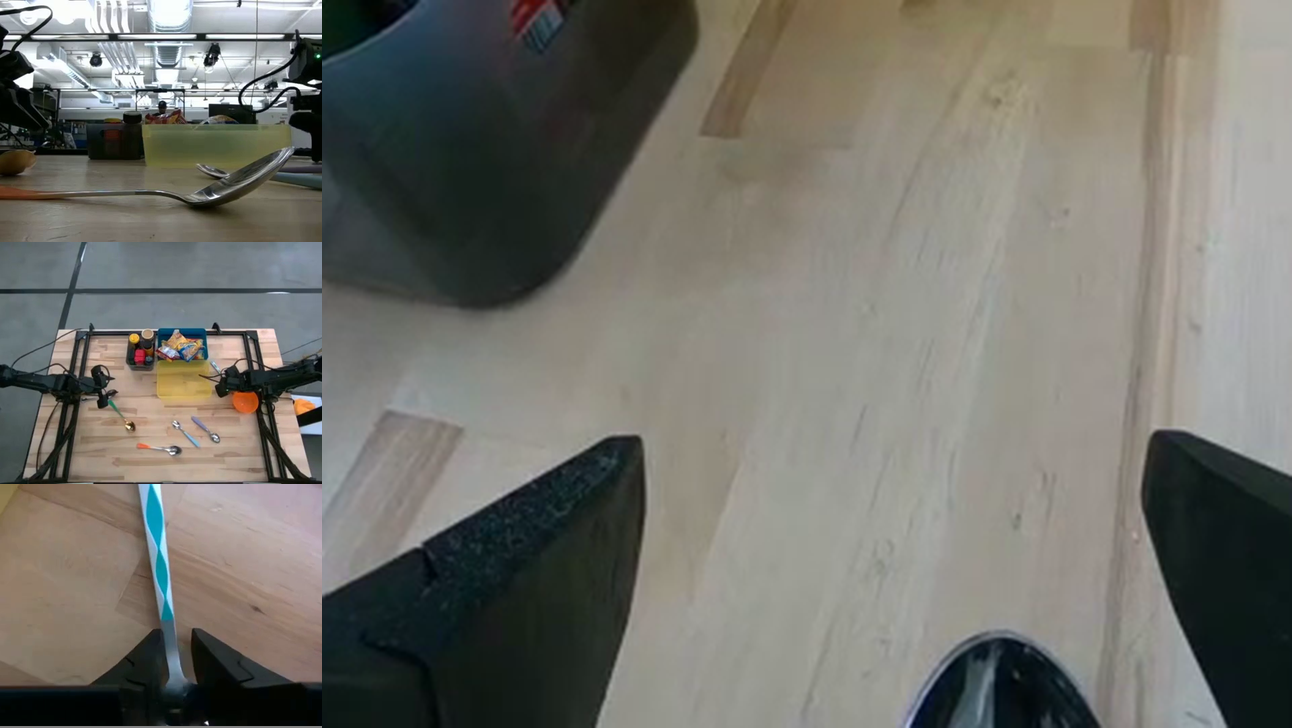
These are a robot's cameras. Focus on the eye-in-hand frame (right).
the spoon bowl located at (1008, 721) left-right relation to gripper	right
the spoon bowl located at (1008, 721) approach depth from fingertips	0.5 centimeters
